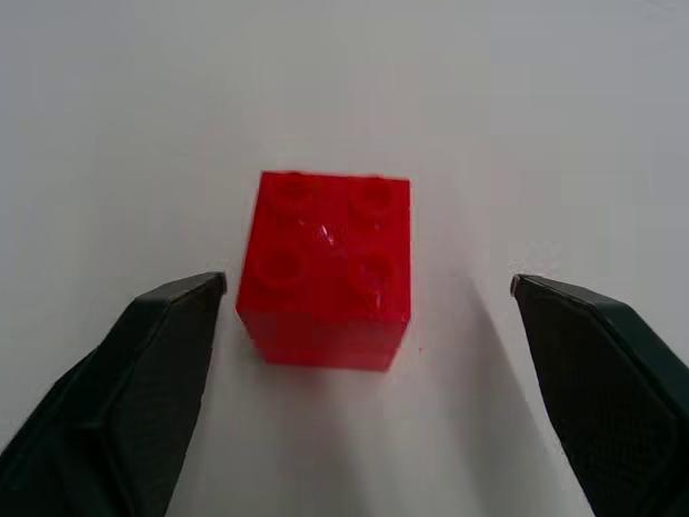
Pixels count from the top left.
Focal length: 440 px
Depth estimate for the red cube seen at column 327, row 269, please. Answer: approx. 3.4 in
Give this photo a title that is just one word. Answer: Brick
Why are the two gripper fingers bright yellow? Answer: The gripper fingers are not yellow; they are dark, close to black.
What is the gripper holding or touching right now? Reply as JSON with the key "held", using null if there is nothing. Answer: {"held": null}
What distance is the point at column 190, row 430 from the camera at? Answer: approx. 3.1 in
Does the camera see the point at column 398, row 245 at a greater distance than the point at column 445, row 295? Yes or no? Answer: no
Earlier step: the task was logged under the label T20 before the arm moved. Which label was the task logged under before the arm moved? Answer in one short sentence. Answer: The task was logged under the label T20.
